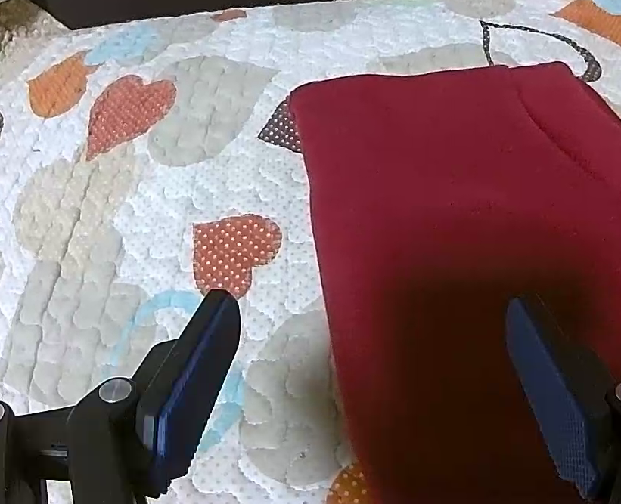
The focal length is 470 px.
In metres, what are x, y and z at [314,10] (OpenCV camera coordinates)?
(-0.001, -0.248, 0.442)

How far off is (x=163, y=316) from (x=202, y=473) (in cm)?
9.3

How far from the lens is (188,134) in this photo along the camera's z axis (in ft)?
1.144

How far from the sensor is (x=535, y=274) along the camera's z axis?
147 millimetres

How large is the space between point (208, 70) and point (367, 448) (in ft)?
1.181

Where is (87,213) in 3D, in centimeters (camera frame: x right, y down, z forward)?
(-16.3, -2.3, 31.4)

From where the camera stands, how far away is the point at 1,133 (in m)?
0.392

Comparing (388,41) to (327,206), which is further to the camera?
(388,41)

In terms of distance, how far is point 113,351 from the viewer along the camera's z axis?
248mm

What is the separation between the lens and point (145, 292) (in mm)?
271

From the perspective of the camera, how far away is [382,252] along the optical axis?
6.66 inches

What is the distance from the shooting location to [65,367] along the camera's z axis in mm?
242

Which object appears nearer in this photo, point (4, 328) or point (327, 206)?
point (327, 206)

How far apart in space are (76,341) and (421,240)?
0.209 meters

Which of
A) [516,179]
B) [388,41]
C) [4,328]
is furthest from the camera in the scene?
[388,41]

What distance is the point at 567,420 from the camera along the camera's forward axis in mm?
70

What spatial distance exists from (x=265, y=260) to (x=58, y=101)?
308 mm

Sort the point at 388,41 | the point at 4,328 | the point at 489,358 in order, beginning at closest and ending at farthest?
1. the point at 489,358
2. the point at 4,328
3. the point at 388,41

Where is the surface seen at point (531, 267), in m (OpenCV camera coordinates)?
(0.075, 0.007, 0.149)

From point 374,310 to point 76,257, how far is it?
0.734ft

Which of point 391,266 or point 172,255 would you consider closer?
point 391,266

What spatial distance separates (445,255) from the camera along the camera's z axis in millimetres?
161

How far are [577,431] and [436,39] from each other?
0.382 m
